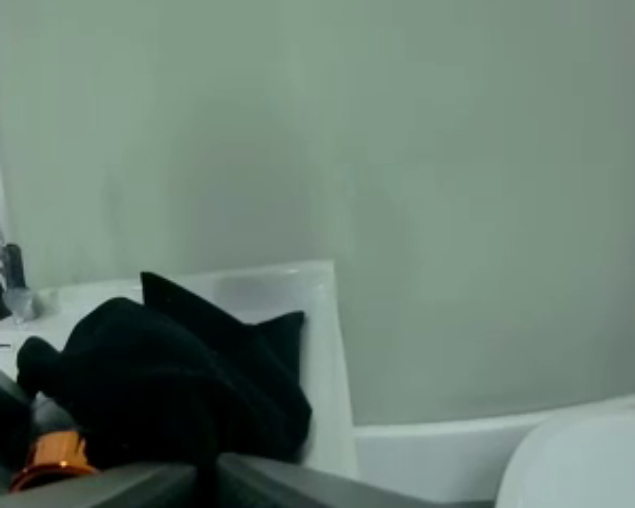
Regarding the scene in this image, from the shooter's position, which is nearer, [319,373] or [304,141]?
[319,373]

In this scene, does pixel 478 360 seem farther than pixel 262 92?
Yes

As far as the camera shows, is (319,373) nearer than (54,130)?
Yes

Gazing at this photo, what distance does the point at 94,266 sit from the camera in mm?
566

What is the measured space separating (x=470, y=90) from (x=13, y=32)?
96.1 centimetres

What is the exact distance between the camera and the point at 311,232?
0.564 metres

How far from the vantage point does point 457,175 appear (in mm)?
549

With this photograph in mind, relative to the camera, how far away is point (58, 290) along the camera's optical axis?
16.74 inches

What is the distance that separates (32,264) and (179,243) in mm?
411

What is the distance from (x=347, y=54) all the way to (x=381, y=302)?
0.419 m

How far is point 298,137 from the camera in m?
0.533

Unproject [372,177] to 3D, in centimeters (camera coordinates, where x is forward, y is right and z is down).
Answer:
(54.9, 9.2, -12.4)

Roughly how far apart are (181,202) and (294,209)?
0.205m

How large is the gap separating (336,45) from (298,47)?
62 millimetres

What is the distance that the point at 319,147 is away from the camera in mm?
538

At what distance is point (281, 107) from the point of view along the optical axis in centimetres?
52.4

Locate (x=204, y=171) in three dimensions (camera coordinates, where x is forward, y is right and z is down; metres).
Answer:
(0.540, -0.191, -0.151)

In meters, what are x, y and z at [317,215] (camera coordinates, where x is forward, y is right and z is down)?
(0.558, 0.001, -0.064)

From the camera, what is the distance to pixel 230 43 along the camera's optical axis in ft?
1.640

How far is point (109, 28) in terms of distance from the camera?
48.1cm

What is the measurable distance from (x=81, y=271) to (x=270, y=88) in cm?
53.6
